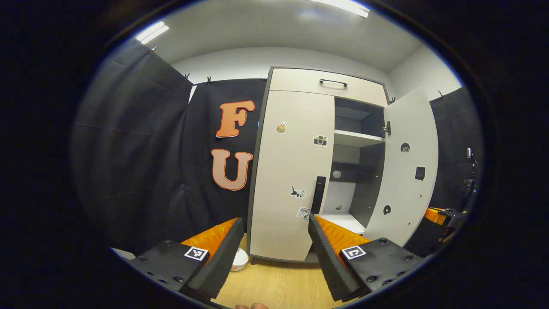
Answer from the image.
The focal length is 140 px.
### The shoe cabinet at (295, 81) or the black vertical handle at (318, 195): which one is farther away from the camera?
shoe cabinet

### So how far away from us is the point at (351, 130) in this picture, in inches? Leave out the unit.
28.9

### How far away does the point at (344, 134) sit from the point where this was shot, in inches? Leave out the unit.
19.0

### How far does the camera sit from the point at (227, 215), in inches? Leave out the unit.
41.3

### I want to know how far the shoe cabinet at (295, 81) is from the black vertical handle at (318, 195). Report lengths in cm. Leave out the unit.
50.9

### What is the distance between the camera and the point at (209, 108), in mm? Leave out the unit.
1045

